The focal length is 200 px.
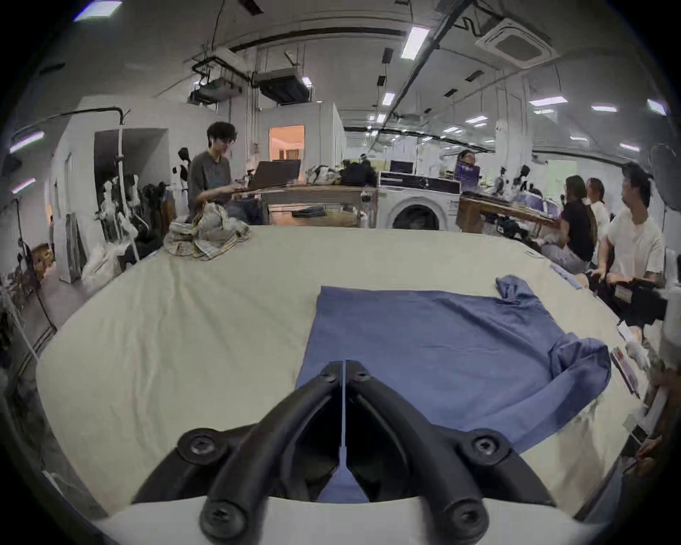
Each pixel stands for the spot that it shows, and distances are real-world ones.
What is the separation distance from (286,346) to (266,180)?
1307mm

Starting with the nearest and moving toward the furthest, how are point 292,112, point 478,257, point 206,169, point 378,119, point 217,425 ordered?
point 217,425, point 478,257, point 206,169, point 292,112, point 378,119

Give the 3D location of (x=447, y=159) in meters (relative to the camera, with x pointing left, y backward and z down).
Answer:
(-4.140, -6.365, -4.413)

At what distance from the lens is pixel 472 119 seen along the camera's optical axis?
5021mm

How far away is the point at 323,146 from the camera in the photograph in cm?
519.2

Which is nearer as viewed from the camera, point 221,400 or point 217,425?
point 217,425

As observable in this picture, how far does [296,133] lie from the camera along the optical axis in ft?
16.482

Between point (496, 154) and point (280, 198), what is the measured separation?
6866mm

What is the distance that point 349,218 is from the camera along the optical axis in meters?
1.675

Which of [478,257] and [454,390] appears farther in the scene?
[478,257]

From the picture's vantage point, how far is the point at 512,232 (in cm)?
299.9

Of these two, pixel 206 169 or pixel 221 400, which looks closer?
pixel 221 400

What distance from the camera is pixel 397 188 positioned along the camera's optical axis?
1.195 meters

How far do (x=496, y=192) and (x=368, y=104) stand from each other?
5430 millimetres

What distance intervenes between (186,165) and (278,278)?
362.0 cm

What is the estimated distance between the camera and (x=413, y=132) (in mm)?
6272

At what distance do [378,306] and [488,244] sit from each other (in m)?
0.785

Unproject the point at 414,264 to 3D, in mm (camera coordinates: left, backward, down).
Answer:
(-218, -575, -26)

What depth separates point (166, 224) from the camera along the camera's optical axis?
312.6 cm

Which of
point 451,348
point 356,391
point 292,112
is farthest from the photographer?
point 292,112

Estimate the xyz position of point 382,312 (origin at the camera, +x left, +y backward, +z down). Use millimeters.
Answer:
(-78, -367, 74)

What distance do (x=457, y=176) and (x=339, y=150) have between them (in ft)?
18.501

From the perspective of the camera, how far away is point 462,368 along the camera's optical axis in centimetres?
25.1
